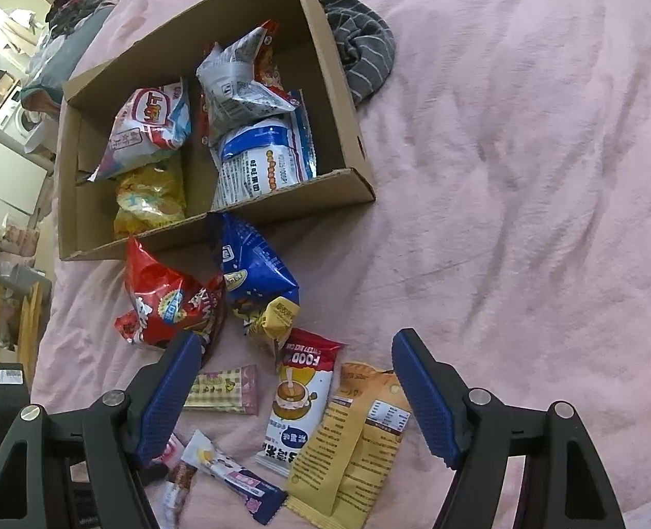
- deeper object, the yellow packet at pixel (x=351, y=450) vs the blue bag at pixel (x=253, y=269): The blue bag
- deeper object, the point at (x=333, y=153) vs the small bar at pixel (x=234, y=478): The point at (x=333, y=153)
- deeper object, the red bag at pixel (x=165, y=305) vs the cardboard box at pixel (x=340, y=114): The red bag
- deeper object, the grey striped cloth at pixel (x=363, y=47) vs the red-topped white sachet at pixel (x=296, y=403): The grey striped cloth
